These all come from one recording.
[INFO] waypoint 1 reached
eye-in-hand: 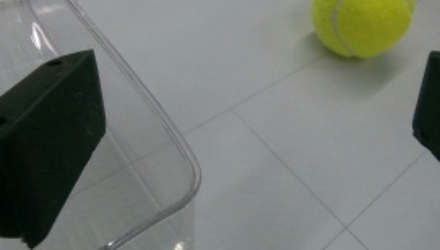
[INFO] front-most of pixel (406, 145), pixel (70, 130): pixel (70, 130)
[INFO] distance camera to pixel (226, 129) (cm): 20.3
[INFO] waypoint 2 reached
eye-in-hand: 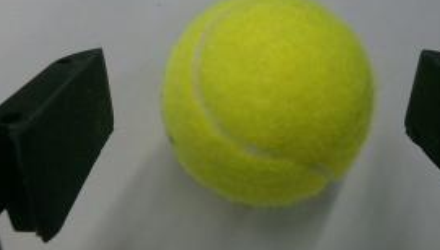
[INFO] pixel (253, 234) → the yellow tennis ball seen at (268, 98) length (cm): 6.5
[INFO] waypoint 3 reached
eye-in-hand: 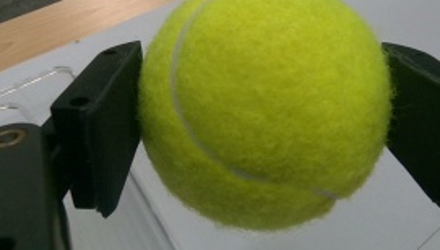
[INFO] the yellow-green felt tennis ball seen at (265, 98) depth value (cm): 8.1
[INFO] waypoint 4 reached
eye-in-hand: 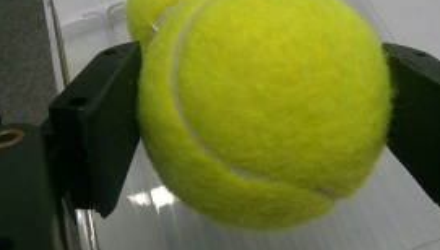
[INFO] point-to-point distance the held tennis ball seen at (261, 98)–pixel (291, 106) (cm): 0.7
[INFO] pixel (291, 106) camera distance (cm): 8.1
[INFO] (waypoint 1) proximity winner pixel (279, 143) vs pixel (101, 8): pixel (279, 143)
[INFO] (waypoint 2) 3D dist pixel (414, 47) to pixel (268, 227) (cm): 11.4
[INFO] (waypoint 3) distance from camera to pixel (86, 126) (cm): 7.6
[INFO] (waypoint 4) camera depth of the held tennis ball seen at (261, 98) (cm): 8.2
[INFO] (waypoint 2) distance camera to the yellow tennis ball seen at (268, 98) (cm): 8.5
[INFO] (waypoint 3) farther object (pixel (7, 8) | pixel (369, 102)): pixel (7, 8)
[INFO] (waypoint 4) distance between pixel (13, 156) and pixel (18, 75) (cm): 109.1
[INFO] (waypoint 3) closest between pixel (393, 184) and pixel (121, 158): pixel (121, 158)
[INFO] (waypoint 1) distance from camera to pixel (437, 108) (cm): 8.3
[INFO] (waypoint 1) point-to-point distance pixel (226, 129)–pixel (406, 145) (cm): 10.6
